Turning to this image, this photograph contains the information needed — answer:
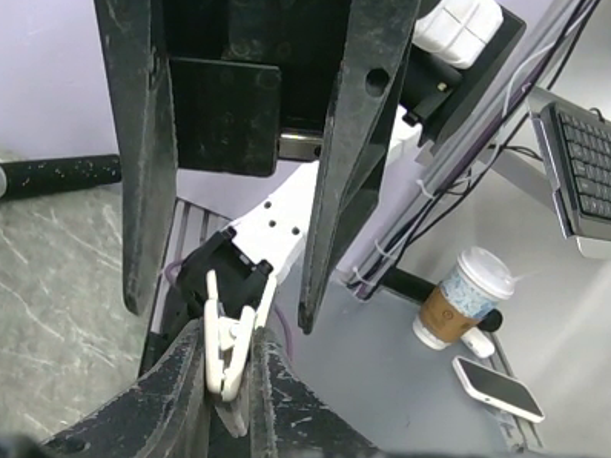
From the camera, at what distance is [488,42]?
20.17 inches

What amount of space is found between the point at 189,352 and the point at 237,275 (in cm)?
41.0

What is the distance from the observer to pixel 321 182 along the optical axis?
0.19 metres

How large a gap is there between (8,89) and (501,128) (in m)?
0.61

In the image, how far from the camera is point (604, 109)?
907 mm

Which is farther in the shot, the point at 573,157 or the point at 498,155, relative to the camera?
the point at 498,155

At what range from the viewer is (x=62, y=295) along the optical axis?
591 mm

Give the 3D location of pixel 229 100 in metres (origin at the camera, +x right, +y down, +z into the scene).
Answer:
(-0.028, -0.046, 0.220)

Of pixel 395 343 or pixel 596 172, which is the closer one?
pixel 596 172

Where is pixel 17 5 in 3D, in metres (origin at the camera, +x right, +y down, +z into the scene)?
(-0.334, -0.259, 0.686)

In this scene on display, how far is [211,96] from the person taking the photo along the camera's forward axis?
8.63 inches

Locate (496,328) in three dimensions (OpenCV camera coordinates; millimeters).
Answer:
(305, 160, 978)

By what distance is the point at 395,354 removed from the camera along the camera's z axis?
82.9 centimetres

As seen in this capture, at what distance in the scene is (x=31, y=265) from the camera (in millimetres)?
601

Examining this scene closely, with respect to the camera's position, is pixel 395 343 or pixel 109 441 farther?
pixel 395 343

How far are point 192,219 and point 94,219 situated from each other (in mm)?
150

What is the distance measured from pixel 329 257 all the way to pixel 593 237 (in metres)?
0.52

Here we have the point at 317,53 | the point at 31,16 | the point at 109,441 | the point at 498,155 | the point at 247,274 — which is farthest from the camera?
the point at 498,155

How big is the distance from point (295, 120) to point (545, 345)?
1.05 meters

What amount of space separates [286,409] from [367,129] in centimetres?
11.4

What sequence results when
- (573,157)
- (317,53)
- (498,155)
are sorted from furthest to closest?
(498,155), (573,157), (317,53)

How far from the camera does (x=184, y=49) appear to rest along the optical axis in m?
0.21

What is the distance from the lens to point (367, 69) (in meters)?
0.18
